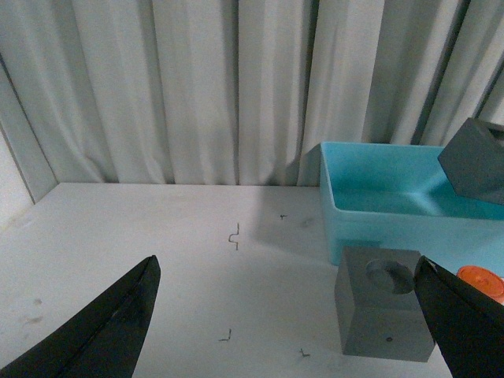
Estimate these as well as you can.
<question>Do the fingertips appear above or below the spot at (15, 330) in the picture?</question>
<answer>Above</answer>
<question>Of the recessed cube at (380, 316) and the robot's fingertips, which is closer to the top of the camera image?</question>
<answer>The robot's fingertips</answer>
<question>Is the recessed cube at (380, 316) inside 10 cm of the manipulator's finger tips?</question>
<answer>No</answer>
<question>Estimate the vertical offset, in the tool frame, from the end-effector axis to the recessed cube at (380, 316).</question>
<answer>Down 18.8 cm</answer>
